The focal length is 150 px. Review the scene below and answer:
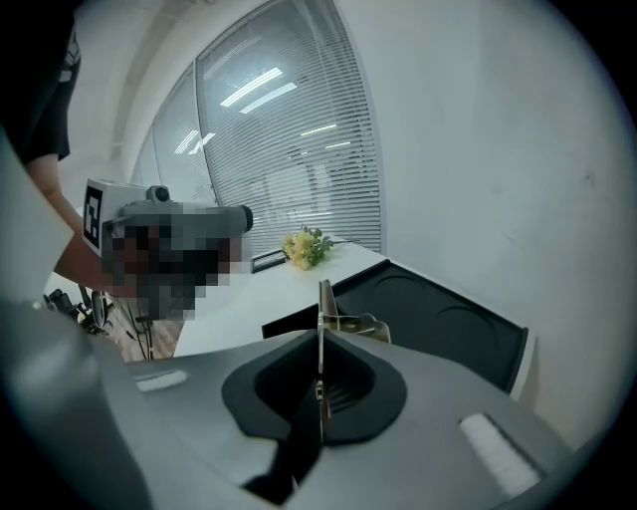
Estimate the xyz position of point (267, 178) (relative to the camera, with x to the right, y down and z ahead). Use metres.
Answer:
(-0.295, -0.423, 0.789)

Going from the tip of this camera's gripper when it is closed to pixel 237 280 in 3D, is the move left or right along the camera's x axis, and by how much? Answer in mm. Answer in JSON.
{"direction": "left", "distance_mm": 276}

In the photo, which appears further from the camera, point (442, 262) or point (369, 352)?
point (442, 262)

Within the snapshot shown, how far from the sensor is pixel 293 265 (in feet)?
1.72

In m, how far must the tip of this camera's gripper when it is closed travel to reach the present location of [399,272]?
0.21

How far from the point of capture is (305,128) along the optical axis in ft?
1.97

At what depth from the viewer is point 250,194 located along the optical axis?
87.3 centimetres

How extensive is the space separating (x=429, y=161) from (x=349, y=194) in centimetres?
38.7

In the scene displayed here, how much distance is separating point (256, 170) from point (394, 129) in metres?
0.74

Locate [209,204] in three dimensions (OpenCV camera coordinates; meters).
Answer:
(-0.866, -0.379, 1.012)

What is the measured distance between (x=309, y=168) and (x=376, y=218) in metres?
0.42

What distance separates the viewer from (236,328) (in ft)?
0.92

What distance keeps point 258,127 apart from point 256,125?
2.3cm

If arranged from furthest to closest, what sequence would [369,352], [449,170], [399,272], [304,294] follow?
[449,170] → [304,294] → [399,272] → [369,352]

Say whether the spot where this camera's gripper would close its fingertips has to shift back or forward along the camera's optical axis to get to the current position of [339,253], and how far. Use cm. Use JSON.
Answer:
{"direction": "forward", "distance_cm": 44.1}

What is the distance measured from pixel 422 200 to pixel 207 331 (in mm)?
877

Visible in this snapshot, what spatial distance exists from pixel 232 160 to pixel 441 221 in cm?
121.2

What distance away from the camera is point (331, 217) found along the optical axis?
0.79m

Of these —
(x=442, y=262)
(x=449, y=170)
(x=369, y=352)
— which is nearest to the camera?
(x=369, y=352)

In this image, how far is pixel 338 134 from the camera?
0.57m

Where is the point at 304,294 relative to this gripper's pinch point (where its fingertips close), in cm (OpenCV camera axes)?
(-2.9, 5.1, 25.5)

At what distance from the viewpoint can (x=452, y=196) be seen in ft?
1.63

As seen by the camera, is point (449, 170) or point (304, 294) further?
point (449, 170)

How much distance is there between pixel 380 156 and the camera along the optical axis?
561 mm

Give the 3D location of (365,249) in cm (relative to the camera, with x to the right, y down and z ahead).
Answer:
(17.3, -1.0, 53.5)

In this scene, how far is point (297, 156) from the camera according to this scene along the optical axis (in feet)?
2.24

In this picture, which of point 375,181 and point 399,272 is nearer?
point 399,272
